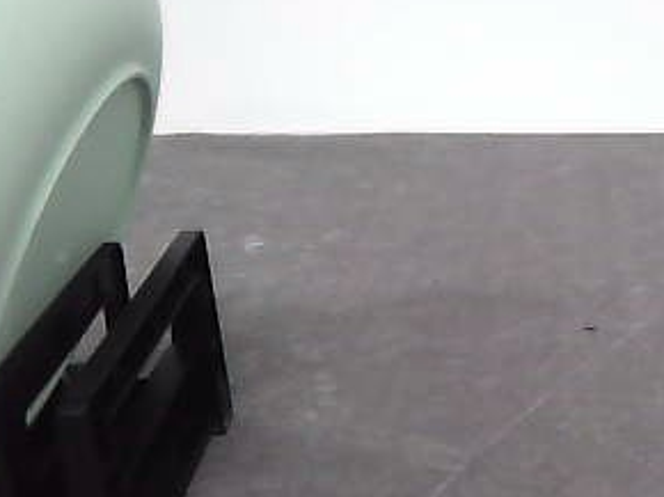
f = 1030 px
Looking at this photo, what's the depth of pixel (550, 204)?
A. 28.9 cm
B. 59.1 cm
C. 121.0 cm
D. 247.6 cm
B.
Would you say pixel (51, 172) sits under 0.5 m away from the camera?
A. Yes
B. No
A.
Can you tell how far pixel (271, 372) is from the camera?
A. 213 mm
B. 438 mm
B.
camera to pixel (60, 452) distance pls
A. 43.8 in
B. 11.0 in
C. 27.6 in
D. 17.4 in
B.
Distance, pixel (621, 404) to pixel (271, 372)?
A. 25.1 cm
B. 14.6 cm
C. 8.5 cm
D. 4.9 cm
B.
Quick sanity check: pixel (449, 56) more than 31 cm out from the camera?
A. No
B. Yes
B.
